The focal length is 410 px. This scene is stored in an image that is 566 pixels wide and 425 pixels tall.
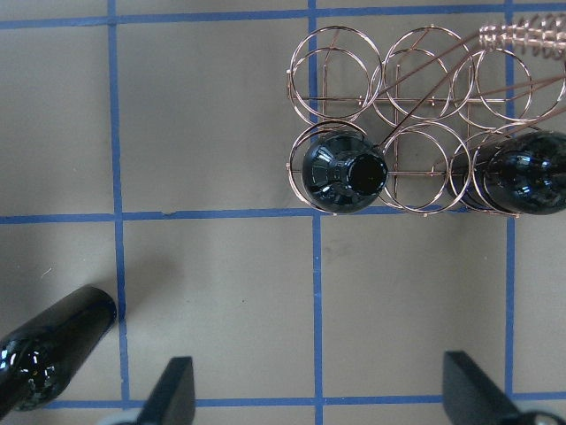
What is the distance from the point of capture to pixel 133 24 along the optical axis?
0.49 m

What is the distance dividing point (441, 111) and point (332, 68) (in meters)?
0.14

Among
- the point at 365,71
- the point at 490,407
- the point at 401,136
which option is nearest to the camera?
the point at 490,407

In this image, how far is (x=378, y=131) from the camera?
1.622ft

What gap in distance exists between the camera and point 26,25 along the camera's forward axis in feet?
1.62

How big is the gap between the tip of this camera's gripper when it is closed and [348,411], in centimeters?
40.7

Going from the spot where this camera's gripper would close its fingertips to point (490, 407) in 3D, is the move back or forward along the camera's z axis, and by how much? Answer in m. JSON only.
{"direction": "back", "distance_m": 0.048}

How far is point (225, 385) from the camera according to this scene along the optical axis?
0.51m

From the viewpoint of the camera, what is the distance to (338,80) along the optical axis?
1.616 ft

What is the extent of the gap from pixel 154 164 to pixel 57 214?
0.447 feet

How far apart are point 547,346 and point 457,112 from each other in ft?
1.02

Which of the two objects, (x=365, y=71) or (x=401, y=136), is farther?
(x=401, y=136)

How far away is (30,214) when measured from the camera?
0.51 metres

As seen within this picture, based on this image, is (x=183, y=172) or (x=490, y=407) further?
(x=183, y=172)

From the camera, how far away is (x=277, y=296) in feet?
1.66

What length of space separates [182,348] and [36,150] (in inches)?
11.98

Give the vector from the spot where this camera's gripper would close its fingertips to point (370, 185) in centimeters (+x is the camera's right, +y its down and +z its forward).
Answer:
(3.9, -7.5, 8.4)

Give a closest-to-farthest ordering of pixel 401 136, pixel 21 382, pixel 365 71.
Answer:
pixel 21 382 → pixel 365 71 → pixel 401 136

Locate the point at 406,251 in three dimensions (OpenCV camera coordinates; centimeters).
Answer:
(14.5, 5.1, 50.1)

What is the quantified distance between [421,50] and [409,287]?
285mm

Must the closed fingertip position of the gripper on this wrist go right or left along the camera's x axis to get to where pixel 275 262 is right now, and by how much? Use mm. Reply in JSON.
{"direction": "left", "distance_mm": 27}

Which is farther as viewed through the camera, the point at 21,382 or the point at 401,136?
the point at 401,136

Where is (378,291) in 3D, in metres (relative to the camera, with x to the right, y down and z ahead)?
(0.111, 0.101, 0.504)

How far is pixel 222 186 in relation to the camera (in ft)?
1.64

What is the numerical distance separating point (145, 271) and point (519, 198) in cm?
41.5

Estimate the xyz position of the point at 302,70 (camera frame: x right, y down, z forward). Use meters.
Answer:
(0.018, -0.168, 0.493)

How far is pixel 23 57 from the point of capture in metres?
0.49
